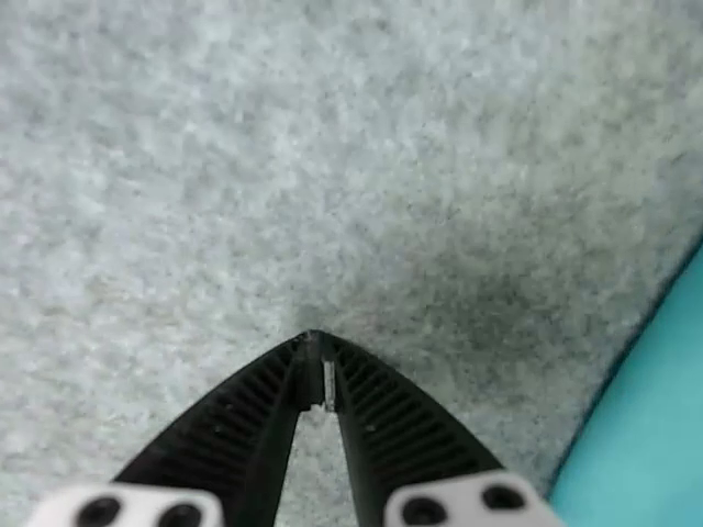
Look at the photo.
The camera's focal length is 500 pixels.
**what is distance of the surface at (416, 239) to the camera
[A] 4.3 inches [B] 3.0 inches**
A

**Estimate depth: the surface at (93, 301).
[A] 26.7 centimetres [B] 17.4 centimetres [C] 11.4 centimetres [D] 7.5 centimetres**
C

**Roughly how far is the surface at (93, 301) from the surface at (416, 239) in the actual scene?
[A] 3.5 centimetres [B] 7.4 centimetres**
B

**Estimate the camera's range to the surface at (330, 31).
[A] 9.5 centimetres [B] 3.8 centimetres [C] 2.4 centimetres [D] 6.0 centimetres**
A

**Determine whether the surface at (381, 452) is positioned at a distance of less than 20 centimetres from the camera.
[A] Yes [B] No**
A

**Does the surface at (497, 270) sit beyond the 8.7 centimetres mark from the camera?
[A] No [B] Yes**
B

